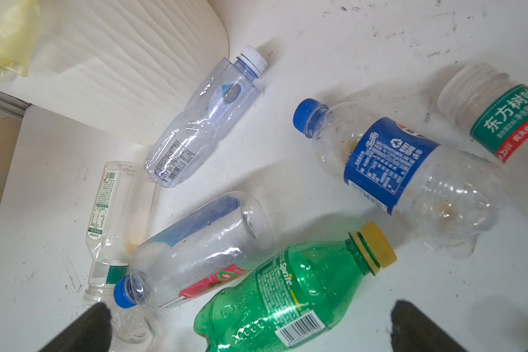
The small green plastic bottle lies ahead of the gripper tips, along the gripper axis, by 73 mm.
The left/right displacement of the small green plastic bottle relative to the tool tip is 21 mm to the right.
